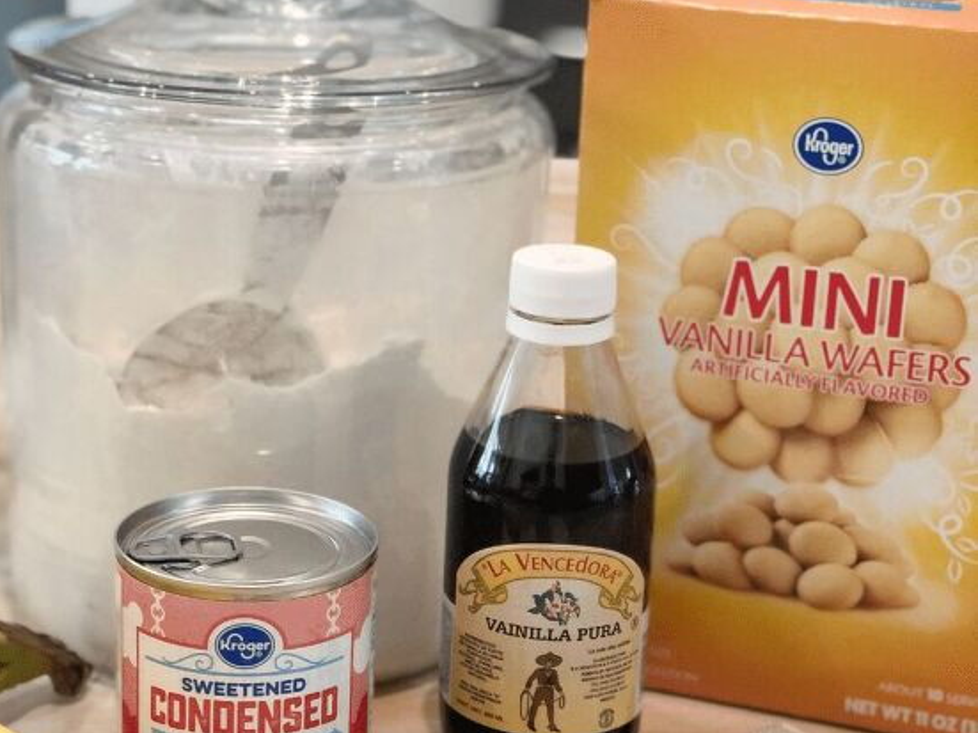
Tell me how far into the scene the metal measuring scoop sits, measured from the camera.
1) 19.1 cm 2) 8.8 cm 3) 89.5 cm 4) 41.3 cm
3) 89.5 cm
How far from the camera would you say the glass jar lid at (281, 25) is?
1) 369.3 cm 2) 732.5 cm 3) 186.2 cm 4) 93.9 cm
4) 93.9 cm
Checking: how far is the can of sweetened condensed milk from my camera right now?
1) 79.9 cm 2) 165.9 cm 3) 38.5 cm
1) 79.9 cm
